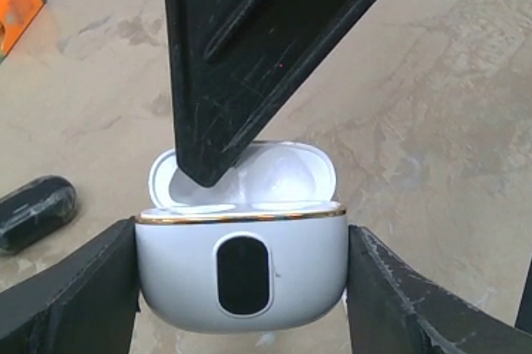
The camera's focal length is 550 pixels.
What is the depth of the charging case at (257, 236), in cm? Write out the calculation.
True span: about 5.2 cm
Edge pixels: (137, 247), (348, 229)
Span in the image = sqrt((348 - 137)^2 + (247 - 229)^2) = 212 px
Depth = focal length * true span / span in the image = 550 * 5.2 / 212 = 13.5 cm
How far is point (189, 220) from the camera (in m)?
0.130
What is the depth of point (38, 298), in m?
0.093
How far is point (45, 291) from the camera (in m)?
0.096
